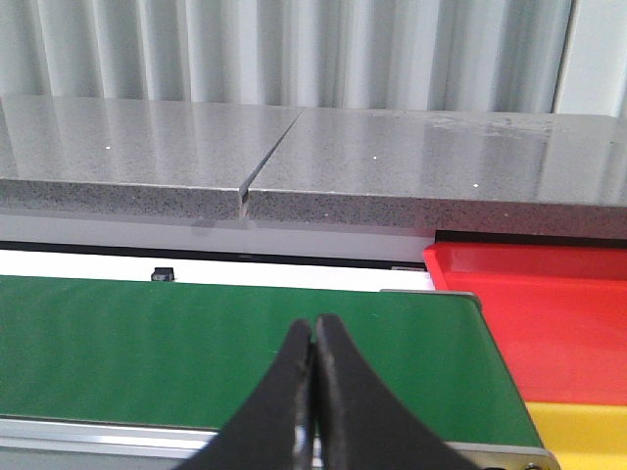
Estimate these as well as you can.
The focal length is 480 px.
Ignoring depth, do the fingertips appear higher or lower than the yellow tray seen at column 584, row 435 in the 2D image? The fingertips are higher in the 2D image.
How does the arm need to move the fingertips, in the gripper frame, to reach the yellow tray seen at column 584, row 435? Looks like 17.9 cm to the right, 17.6 cm down and 15.8 cm forward.
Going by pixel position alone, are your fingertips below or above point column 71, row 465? The fingertips appear above point column 71, row 465 in the frame.
